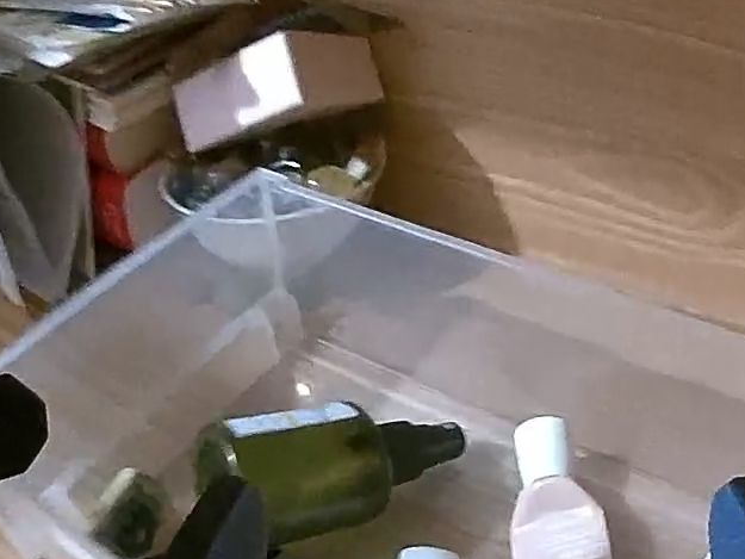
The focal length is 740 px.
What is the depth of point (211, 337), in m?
0.279
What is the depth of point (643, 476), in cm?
27.0
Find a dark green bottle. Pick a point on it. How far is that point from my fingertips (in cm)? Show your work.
Where the fingertips would meet: pixel (488, 507), depth ≈ 12.9 cm
Dark green bottle: pixel (327, 467), depth ≈ 21.5 cm
Forward = object depth - fingertip depth = 21.5 - 12.9 = 8.6 cm
Right of the fingertips ≈ -4.8 cm
Down from the fingertips ≈ 1.3 cm
Straight-line distance = √(forward² + right² + down²) = √(8.6² + (-4.8)² + 1.3²) = 9.9 cm
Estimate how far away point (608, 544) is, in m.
0.227
